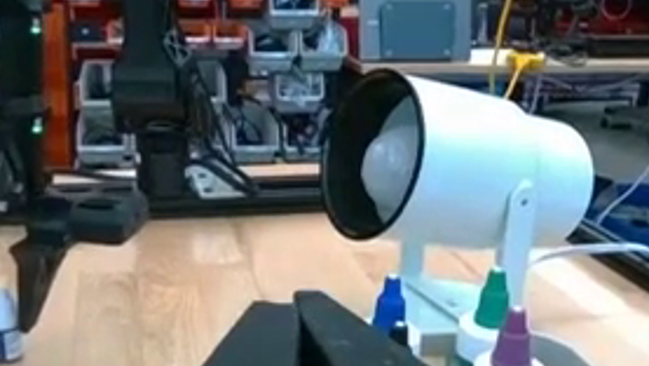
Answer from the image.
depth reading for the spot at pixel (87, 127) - 93.2 inches
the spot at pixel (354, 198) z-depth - 20.6 inches
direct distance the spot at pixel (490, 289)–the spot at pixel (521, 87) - 98.6 inches
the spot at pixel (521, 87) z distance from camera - 107.8 inches
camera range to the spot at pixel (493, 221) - 18.9 inches
